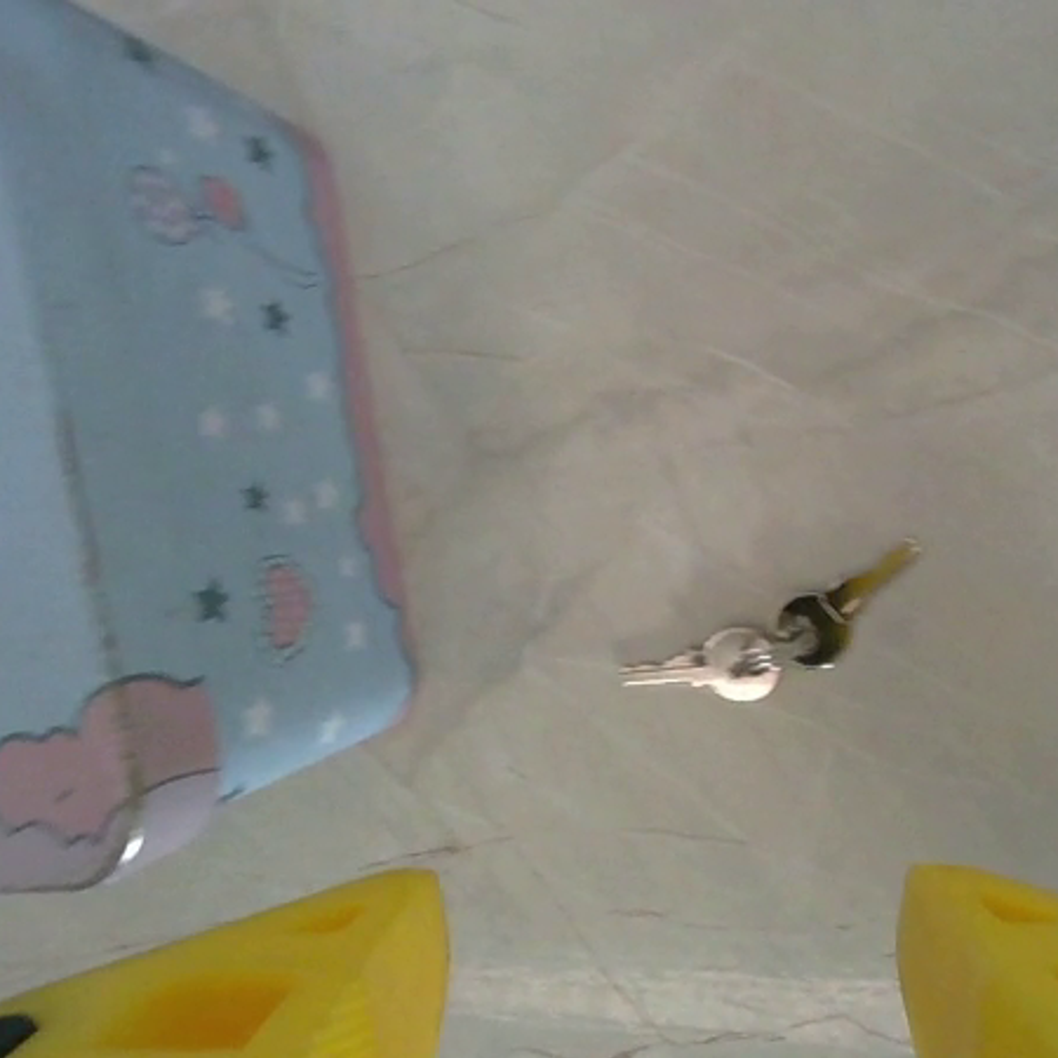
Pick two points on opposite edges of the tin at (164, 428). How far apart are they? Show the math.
Real span ≈ 11.9 cm
Edge pixels: (164, 55), (164, 852)
Span in pixels = 852 - 55 = 797 px
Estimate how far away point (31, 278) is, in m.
0.113
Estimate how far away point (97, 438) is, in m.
0.119
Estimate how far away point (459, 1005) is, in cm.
19.5
